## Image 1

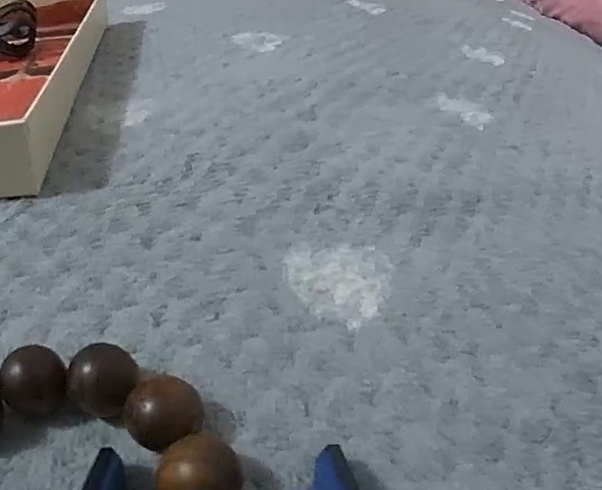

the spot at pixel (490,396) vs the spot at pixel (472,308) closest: the spot at pixel (490,396)
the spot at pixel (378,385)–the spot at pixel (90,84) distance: 234 millimetres
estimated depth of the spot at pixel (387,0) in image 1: 498 millimetres
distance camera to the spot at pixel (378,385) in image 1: 141 millimetres
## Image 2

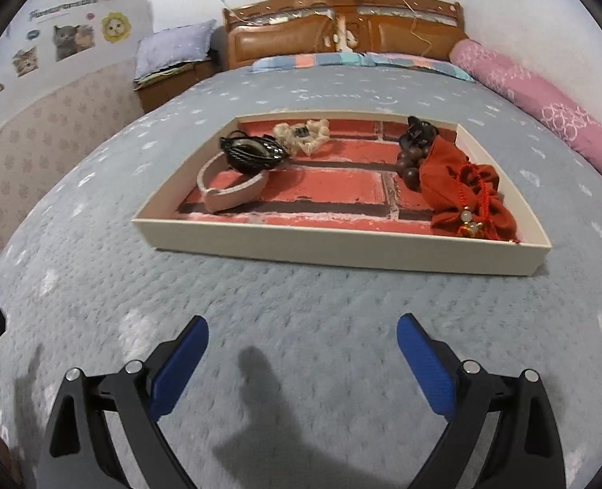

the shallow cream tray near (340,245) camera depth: 144 millimetres
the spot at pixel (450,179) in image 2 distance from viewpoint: 155 millimetres
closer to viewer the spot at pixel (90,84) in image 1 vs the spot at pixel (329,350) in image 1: the spot at pixel (329,350) in image 1
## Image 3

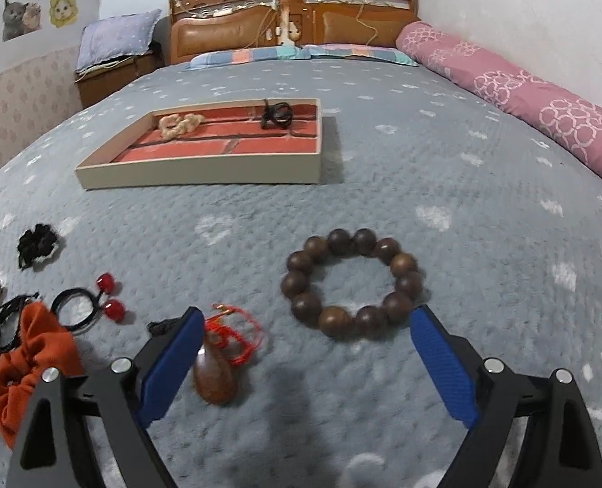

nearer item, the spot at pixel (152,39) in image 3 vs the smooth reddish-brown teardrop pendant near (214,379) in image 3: the smooth reddish-brown teardrop pendant near (214,379) in image 3
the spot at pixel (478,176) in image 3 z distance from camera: 299 millimetres
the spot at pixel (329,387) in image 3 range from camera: 134 millimetres
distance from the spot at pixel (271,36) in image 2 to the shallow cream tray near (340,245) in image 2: 1840 millimetres
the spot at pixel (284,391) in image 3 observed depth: 133 millimetres
